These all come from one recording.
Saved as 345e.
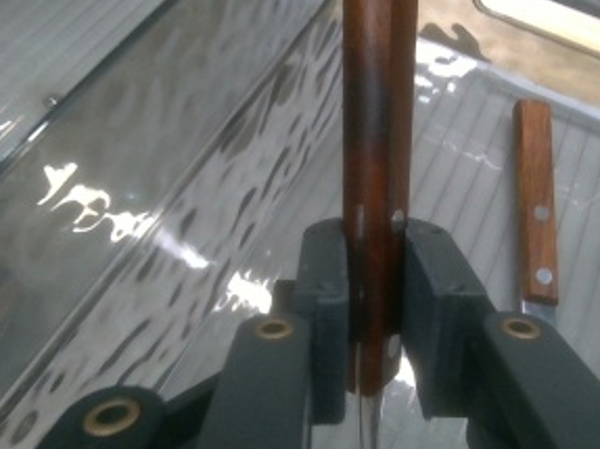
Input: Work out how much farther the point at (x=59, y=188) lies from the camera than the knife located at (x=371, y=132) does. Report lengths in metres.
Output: 0.047 meters
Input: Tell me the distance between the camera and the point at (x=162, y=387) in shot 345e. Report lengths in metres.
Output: 0.161 meters
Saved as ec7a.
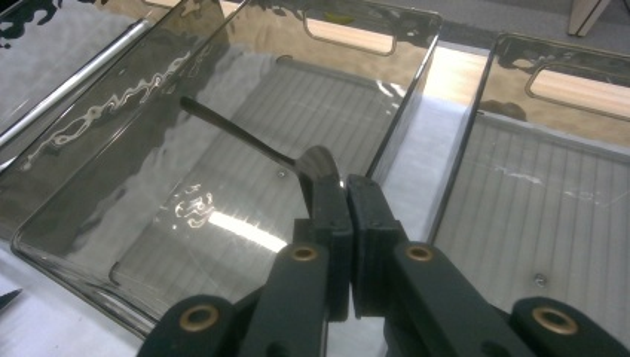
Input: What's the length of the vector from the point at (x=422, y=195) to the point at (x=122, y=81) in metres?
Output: 0.238 meters
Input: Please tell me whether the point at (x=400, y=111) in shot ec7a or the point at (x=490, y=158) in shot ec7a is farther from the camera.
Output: The point at (x=490, y=158) in shot ec7a
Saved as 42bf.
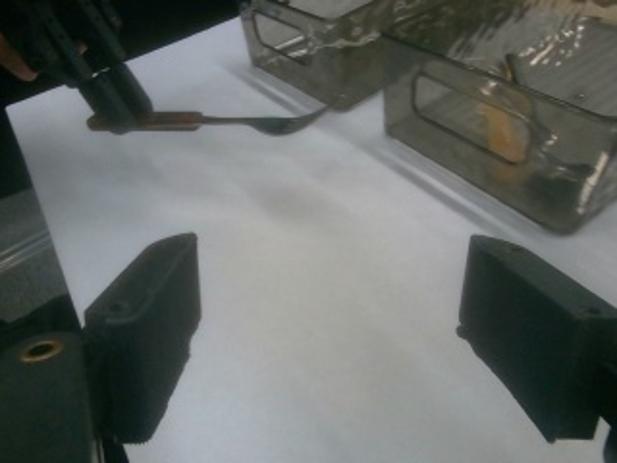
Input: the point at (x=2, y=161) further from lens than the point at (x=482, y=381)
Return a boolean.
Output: True
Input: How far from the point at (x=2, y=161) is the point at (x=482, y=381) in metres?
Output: 1.463 meters
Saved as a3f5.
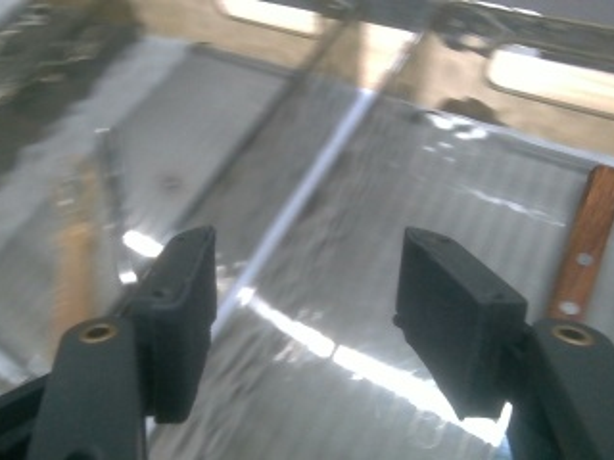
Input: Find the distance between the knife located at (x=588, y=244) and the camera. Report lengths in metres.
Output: 0.225 meters
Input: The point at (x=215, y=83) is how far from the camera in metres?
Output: 0.311 meters
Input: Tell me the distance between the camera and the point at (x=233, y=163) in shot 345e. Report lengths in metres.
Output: 0.130 meters
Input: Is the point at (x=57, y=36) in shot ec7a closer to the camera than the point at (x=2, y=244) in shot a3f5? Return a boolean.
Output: False
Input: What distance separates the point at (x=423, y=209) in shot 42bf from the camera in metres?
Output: 0.266 meters
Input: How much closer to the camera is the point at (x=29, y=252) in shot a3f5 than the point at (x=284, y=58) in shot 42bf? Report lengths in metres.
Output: 0.128 meters
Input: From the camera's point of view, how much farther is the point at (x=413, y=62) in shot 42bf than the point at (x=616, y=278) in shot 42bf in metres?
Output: 0.042 meters
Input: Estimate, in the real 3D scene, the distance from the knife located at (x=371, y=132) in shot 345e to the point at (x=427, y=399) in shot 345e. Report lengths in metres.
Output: 0.048 meters
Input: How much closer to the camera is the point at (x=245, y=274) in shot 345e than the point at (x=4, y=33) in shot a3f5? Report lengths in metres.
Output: 0.081 meters
